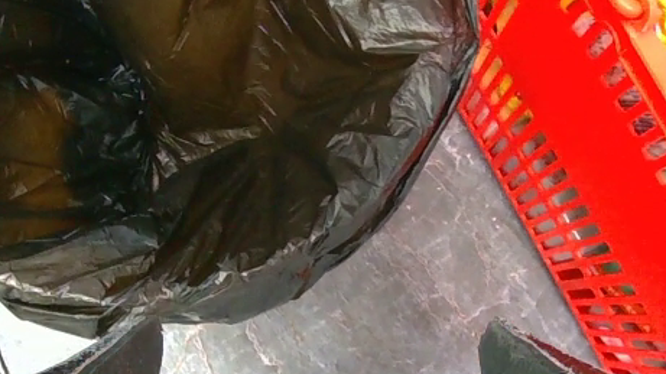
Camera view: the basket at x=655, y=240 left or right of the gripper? In the photo, the basket at x=655, y=240 is found to the right of the gripper.
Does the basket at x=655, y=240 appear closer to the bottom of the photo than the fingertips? No.
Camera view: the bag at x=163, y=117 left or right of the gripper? In the photo, the bag is found to the left of the gripper.
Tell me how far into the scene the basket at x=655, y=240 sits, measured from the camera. Looking through the camera, the basket at x=655, y=240 is about 0.339 m away.
